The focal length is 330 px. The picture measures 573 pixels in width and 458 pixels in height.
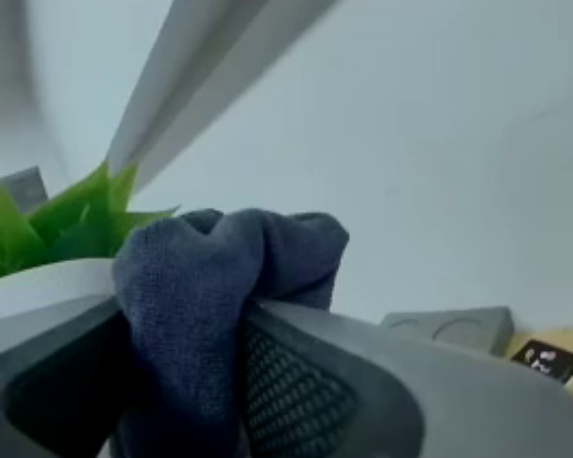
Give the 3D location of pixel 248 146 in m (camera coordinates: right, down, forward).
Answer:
(-0.083, -0.188, 0.745)

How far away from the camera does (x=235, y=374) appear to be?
111 millimetres

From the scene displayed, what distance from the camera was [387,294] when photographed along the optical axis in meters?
0.685

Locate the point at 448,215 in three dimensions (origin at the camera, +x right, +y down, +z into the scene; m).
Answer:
(0.248, -0.012, 0.515)

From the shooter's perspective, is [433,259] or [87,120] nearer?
[433,259]

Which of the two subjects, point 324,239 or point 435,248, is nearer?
point 324,239

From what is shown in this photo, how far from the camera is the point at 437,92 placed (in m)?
0.423

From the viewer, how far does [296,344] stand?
3.63 inches

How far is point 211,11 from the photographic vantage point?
529 mm

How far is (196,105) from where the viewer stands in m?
0.805

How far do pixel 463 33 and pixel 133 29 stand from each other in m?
0.605

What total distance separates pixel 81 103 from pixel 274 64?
3.036ft

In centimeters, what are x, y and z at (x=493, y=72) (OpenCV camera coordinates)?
(26.6, -17.1, 36.4)

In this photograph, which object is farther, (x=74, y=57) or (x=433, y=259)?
(x=74, y=57)

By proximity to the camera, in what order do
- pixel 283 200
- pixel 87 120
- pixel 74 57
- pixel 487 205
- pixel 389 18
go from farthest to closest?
1. pixel 87 120
2. pixel 74 57
3. pixel 283 200
4. pixel 487 205
5. pixel 389 18

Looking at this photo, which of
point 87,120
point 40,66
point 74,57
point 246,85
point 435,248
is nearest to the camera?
point 435,248

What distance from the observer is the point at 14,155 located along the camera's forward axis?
2113mm

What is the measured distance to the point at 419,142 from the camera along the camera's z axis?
482mm

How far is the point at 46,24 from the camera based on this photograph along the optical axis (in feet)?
3.328

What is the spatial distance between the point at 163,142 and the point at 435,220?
0.864 metres

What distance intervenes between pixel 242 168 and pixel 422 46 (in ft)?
1.676

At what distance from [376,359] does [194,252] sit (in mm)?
56

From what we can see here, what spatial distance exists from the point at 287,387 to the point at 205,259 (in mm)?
44
